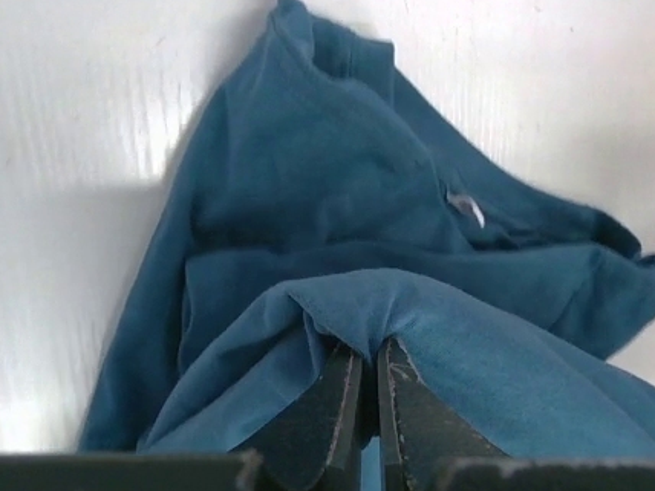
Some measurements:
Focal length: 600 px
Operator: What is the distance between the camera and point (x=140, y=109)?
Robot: 22.2 cm
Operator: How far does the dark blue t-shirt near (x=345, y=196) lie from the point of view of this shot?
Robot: 25.8 cm
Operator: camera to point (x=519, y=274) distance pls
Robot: 28.5 cm
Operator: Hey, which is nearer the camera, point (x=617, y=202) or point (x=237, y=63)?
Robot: point (x=237, y=63)
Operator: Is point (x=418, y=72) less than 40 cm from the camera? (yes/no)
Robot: yes
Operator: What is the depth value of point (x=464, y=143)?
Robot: 28.1 cm
